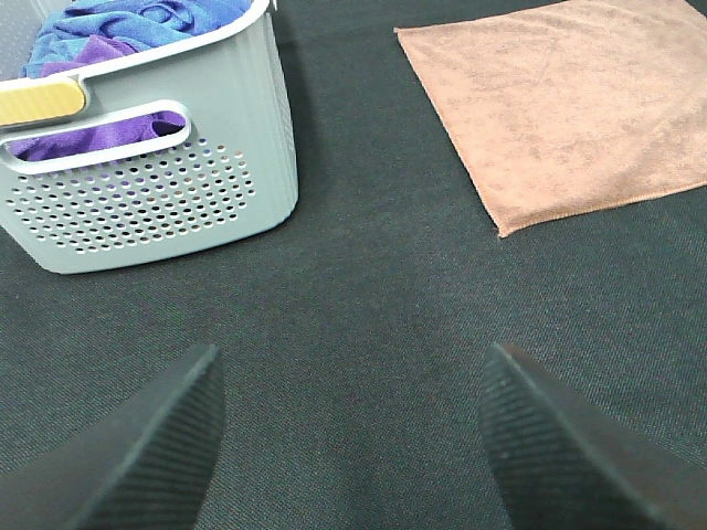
**So is the basket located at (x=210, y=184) left of the fingers, or right of them? Tell me briefly.**
Left, I think.

**How far must you still advance to be level with the basket? Tell me briefly.**
Around 30.0 cm forward.

